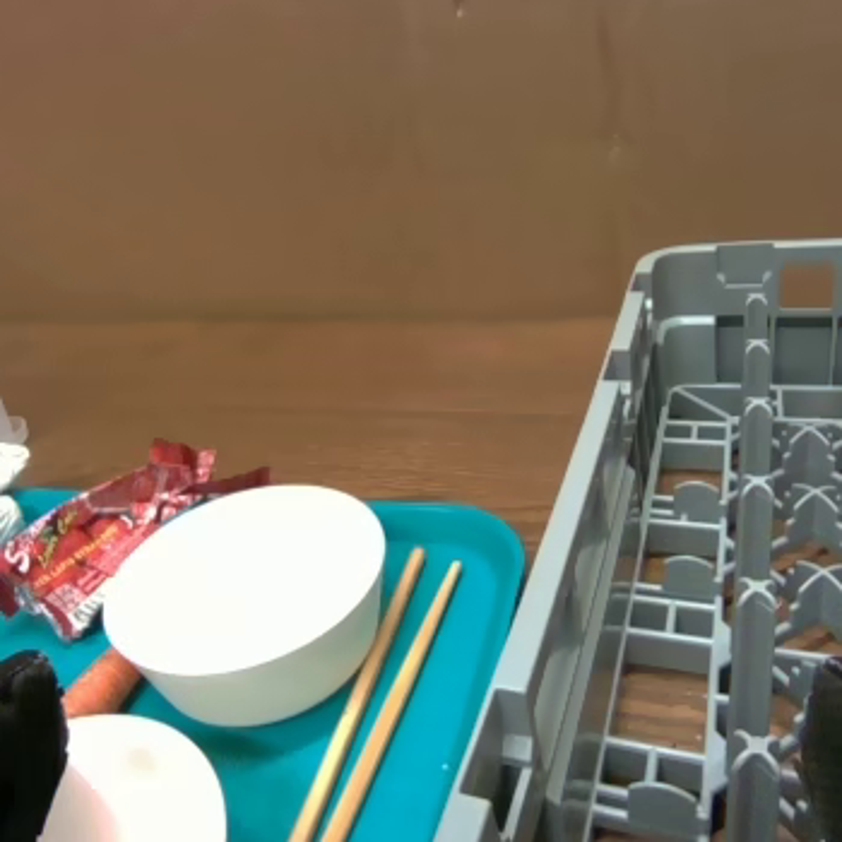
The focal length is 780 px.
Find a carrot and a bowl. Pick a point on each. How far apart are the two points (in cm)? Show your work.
Carrot: pixel (104, 686), depth ≈ 32.3 cm
Bowl: pixel (241, 597), depth ≈ 33.1 cm
Difference across the image ≈ 6.6 cm
Depth difference = 33.1 − 32.3 = 0.8 cm
Distance = √(difference across the image² + depth difference²) = √(6.6² + 0.8²) = 6.6 cm
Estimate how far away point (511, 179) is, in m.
0.602
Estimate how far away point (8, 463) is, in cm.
47.8
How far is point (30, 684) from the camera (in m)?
0.088
